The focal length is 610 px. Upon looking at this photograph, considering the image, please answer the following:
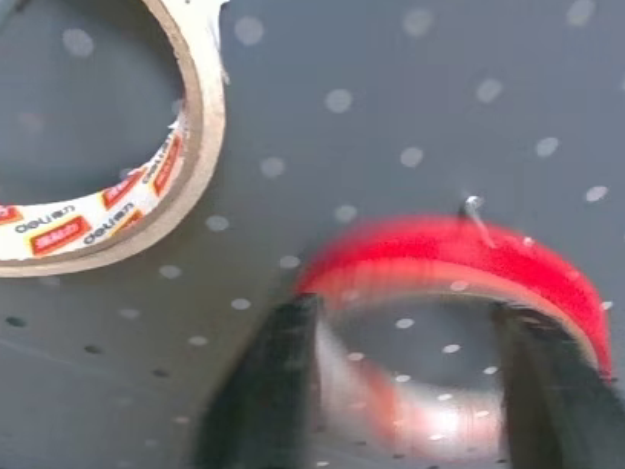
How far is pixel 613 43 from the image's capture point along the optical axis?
135mm

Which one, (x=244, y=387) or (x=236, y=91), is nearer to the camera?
(x=244, y=387)

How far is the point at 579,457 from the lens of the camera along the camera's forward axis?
7.8cm

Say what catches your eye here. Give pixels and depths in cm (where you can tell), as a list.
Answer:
- white tape roll [45, 223]: 14.3 cm
- red tape ring [466, 262]

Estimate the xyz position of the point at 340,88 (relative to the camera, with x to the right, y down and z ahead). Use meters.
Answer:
(0.007, -0.033, 0.139)

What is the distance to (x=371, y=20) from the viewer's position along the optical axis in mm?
129

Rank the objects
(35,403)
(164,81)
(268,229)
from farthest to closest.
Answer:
1. (35,403)
2. (268,229)
3. (164,81)

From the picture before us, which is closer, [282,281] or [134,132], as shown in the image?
[134,132]

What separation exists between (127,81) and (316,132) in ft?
0.140

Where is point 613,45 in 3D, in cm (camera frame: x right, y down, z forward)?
(6.8, -4.3, 13.5)

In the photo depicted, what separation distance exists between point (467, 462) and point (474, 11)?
0.214 metres

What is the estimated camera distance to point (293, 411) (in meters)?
0.088

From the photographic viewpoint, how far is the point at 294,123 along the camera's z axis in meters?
0.145

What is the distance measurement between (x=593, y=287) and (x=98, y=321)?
0.513 ft

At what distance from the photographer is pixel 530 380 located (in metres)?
0.098

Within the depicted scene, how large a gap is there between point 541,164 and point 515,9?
4.3 cm

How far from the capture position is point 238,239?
168mm

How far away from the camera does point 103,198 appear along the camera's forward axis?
14.5cm
